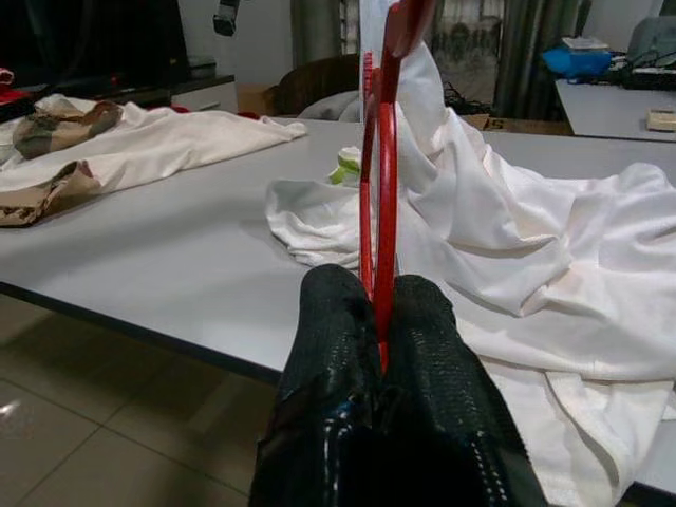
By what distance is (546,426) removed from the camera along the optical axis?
0.729 ft

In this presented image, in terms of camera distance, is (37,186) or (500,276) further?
(37,186)

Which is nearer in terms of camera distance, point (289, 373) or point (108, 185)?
point (289, 373)

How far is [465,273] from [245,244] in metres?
0.232

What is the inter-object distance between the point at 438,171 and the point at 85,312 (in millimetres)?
297

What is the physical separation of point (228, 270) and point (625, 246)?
315 mm

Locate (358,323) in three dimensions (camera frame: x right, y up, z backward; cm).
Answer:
(0.4, -1.2, -7.3)

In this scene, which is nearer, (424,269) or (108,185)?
(424,269)

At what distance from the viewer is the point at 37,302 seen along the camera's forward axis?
36.8 cm

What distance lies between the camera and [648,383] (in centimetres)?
24.6

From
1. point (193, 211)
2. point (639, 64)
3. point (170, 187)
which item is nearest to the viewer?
point (193, 211)

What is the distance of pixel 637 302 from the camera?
25.9 centimetres

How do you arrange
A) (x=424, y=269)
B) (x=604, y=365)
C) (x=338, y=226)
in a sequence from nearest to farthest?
(x=604, y=365)
(x=424, y=269)
(x=338, y=226)

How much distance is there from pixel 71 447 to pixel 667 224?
1.185 meters

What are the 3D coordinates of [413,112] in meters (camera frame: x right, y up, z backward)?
(0.053, 0.095, -0.289)

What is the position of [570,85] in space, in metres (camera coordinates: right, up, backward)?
(0.688, 0.488, -1.231)

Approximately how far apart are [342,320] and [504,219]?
0.243 m

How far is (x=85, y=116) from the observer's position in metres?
0.675

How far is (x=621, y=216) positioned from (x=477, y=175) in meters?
0.111

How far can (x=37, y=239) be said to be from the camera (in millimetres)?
463

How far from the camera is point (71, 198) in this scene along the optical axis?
556mm

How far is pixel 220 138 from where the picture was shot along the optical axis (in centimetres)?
76.3

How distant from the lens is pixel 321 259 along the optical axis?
15.28 inches
